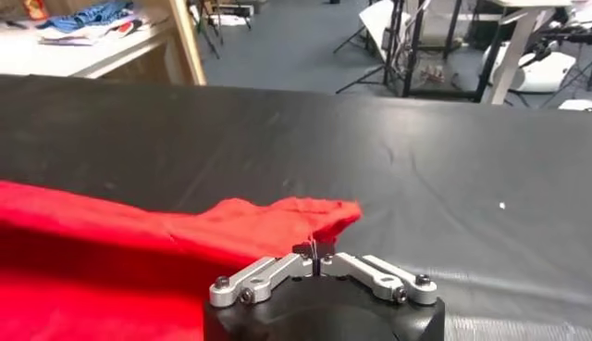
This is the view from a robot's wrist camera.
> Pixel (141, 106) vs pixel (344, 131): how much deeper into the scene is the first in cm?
Pixel (141, 106) sits 9.4 cm further back.
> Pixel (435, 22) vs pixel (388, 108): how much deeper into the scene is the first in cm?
Pixel (435, 22) sits 287.3 cm further back.
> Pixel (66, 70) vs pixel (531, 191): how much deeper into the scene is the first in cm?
Pixel (66, 70) sits 41.2 cm further back.
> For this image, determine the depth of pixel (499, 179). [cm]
That's 36.2 cm.
